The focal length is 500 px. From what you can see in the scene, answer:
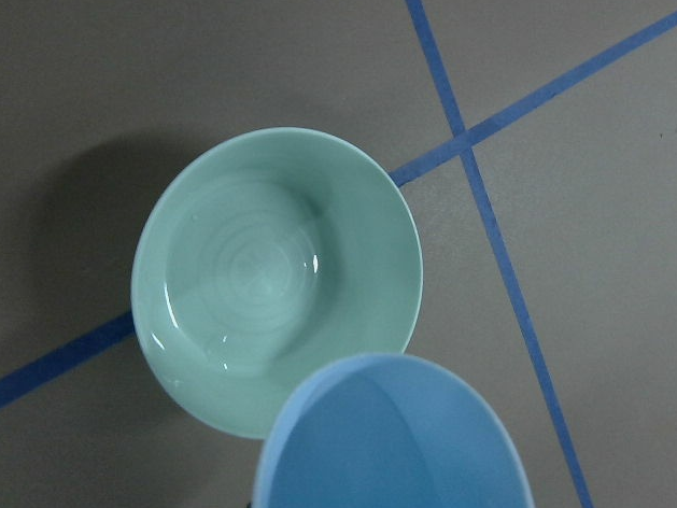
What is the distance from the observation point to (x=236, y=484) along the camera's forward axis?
23.2 cm

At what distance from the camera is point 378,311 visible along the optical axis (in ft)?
0.755

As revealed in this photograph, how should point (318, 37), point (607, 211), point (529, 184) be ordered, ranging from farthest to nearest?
1. point (607, 211)
2. point (529, 184)
3. point (318, 37)

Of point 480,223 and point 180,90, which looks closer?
point 180,90

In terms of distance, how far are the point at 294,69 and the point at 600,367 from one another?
0.293 m

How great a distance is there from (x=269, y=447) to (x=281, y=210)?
0.118 meters

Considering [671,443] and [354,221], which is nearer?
[354,221]

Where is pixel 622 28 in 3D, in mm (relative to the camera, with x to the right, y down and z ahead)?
(197, -157, 342)

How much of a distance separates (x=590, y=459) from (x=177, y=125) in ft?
1.158

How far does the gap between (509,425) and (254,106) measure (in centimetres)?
24.7

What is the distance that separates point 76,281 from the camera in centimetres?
19.7

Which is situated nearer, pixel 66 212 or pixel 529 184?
pixel 66 212

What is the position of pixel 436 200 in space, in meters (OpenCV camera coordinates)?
(0.055, -0.030, 0.277)

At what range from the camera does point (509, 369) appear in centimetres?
31.2

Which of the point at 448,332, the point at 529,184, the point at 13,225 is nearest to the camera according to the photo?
the point at 13,225

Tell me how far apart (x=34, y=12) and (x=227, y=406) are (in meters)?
0.166

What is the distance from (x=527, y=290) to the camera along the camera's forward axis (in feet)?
1.034

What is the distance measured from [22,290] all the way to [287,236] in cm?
10.8

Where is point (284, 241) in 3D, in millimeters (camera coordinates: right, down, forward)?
(-25, -6, 232)

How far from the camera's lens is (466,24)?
0.916ft

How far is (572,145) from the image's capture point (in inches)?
12.82

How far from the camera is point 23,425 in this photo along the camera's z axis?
19.1 cm

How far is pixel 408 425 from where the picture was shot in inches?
6.36
